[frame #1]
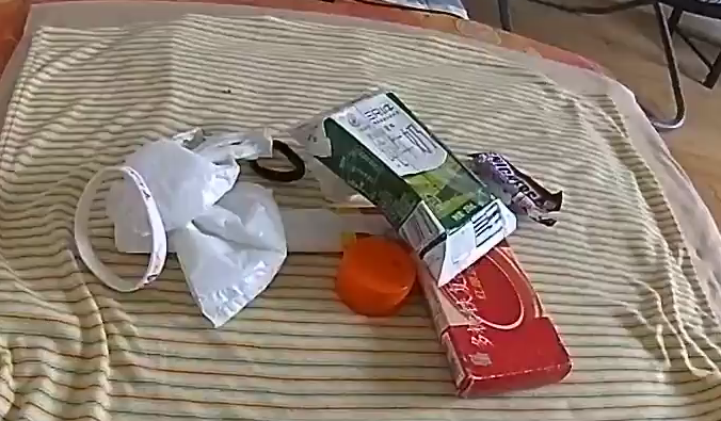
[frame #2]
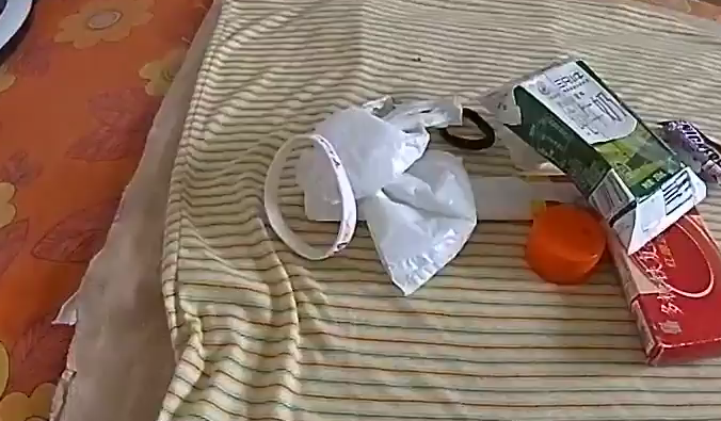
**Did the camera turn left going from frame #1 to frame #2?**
Yes

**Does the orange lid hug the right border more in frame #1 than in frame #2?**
No

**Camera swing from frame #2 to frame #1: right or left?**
Right

